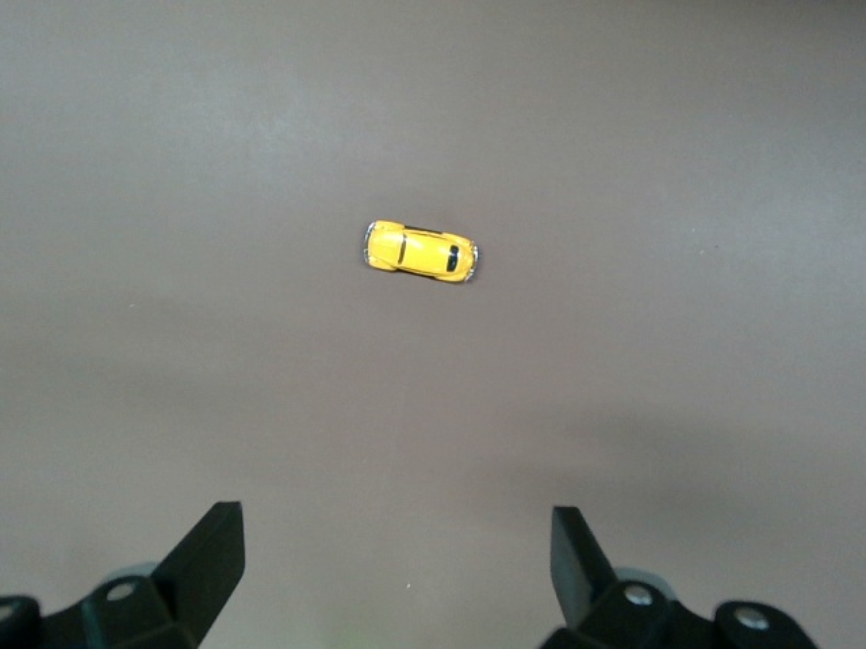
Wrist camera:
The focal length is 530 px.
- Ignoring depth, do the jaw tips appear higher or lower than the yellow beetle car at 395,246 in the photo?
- In the photo, the jaw tips appear lower than the yellow beetle car at 395,246.
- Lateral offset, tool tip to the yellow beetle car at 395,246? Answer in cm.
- Probably 2.5 centimeters to the left.
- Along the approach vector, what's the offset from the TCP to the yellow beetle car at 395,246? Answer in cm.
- Roughly 35.9 centimeters ahead of the tips.
